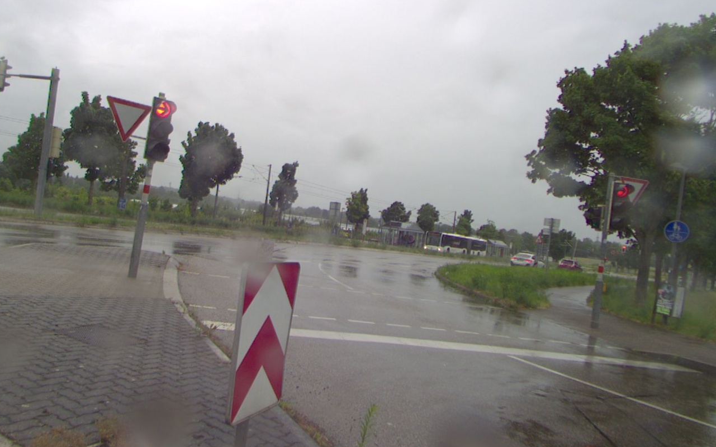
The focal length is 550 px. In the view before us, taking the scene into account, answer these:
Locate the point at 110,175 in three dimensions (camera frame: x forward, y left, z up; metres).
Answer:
(59.01, 27.75, 5.17)

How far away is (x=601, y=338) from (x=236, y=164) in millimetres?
41592

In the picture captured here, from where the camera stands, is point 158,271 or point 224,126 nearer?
point 158,271

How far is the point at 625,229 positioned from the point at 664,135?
533 cm

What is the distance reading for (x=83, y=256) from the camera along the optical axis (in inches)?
455

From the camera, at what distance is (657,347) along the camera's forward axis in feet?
40.1

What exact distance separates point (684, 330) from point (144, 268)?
570 inches

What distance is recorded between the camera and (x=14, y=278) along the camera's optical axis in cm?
781

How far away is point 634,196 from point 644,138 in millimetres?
4058

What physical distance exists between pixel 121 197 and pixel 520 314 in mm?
42518

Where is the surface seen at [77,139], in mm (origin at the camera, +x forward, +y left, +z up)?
(40486, 21655, 6249)

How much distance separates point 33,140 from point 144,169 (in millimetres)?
11601

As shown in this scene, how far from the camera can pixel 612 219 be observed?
13.9 meters

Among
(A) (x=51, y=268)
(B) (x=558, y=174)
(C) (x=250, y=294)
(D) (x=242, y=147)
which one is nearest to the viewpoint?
(A) (x=51, y=268)

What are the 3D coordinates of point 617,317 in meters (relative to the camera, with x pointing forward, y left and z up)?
(18.09, -7.94, -2.80)

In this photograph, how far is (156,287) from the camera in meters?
9.48

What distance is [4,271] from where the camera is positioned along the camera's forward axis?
8296mm

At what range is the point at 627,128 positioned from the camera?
62.5 feet

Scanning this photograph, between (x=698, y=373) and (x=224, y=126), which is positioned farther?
(x=224, y=126)

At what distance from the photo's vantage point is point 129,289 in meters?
8.66

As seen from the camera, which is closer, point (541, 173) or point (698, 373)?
point (698, 373)

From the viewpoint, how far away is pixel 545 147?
73.9ft

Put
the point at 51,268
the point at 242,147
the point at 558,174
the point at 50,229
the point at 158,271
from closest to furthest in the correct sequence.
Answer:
the point at 51,268, the point at 158,271, the point at 50,229, the point at 558,174, the point at 242,147
